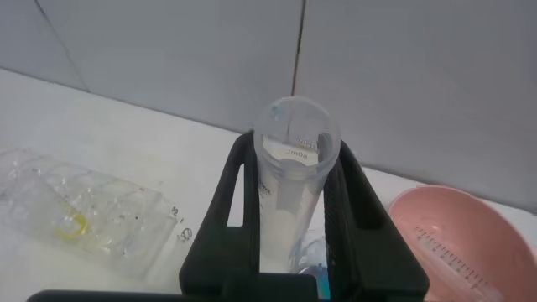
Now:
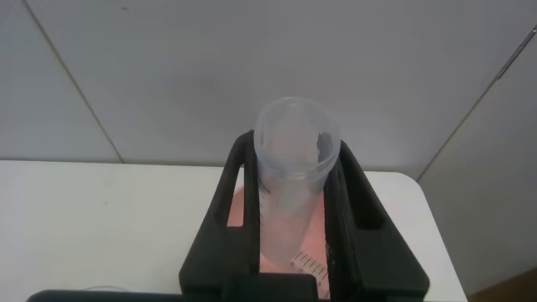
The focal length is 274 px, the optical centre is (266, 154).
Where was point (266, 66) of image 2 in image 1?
[454, 103]
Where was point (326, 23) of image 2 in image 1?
[527, 83]
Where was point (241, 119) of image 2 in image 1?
[407, 136]
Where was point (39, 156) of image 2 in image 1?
[227, 126]
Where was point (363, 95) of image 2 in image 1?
[529, 141]
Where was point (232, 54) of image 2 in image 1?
[431, 90]
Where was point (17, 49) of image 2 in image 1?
[272, 57]
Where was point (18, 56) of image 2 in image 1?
[270, 61]
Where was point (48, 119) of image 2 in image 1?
[255, 103]
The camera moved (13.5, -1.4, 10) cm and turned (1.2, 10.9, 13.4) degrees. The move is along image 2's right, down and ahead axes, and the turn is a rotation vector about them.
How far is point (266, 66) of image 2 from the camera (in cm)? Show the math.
Same point in image 1: (454, 103)
Lens distortion: small
Corrected for the turn = (454, 103) rotated by (-1.2, -10.9, -13.4) degrees = (371, 81)
Parallax in x = 371 - 266 = 105 px
Pixels from centre = 371 - 266 = 105 px
Depth = (focal length × move right - pixels from centre × move ahead) / parallax = (274 × 13.5 - 105 × 10) / 105 = (3699 - 1050) / 105 = 2649 / 105 = 25.2 cm
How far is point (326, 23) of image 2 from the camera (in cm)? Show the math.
Same point in image 1: (527, 83)
Lens distortion: small
Corrected for the turn = (527, 83) rotated by (-1.2, -10.9, -13.4) degrees = (423, 53)
Parallax in x = 423 - 326 = 97 px
Pixels from centre = 423 - 266 = 157 px
Depth = (focal length × move right - pixels from centre × move ahead) / parallax = (274 × 13.5 - 157 × 10) / 97 = (3699 - 1570) / 97 = 2129 / 97 = 21.9 cm
